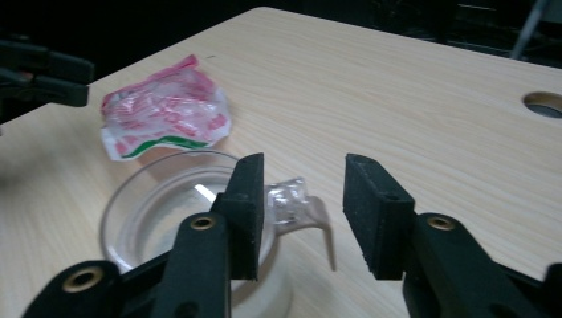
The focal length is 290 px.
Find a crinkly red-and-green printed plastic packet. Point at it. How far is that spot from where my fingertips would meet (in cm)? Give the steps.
Where the fingertips would meet: pixel (303, 175), depth ≈ 11.2 cm
Crinkly red-and-green printed plastic packet: pixel (166, 111), depth ≈ 31.9 cm
Ahead = object depth − fingertip depth = 31.9 − 11.2 = 20.7 cm
Right of the fingertips ≈ -13.5 cm
Down from the fingertips ≈ -5.8 cm
Total distance = √(ahead² + right² + down²) = √(20.7² + (-13.5)² + (-5.8)²) = 25.4 cm
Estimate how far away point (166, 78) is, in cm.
35.5
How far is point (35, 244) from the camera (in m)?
0.26
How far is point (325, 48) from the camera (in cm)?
46.0
